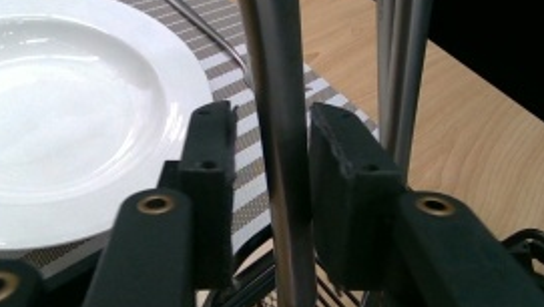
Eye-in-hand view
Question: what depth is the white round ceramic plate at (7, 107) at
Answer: 26.3 centimetres

